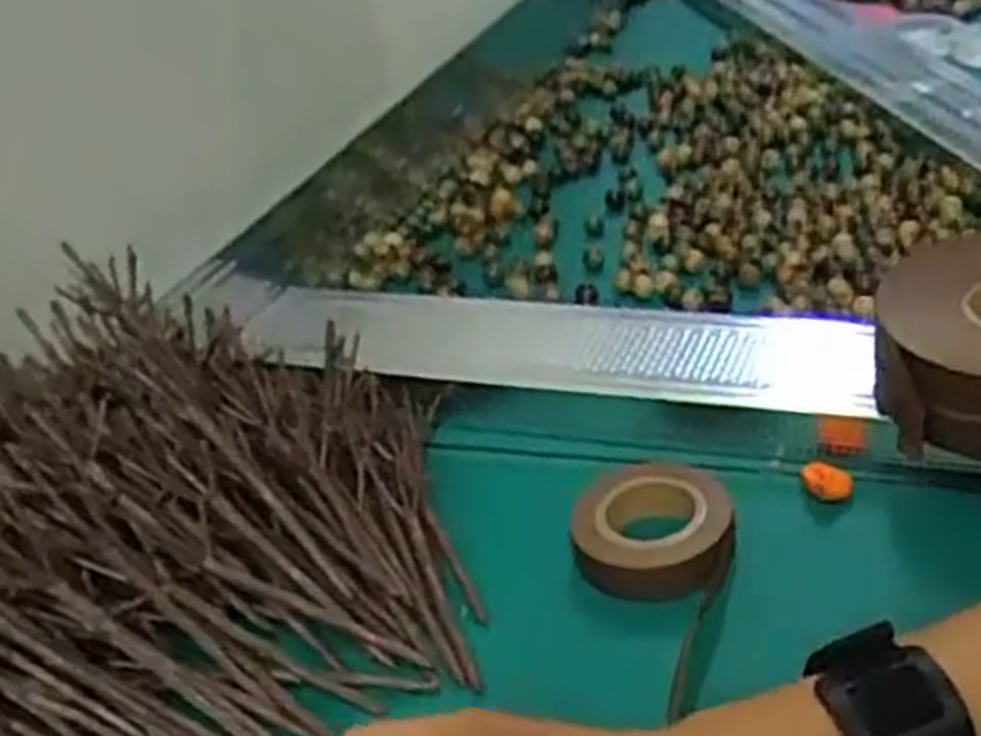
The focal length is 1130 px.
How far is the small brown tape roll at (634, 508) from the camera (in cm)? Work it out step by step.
Edge pixels: (569, 532), (735, 532)
Physical size ≈ 6.7 cm
Size in the image = 735 − 569 = 166 px
Distance = focal length × physical size / size in the image = 1130 × 6.7 / 166 = 45.6 cm
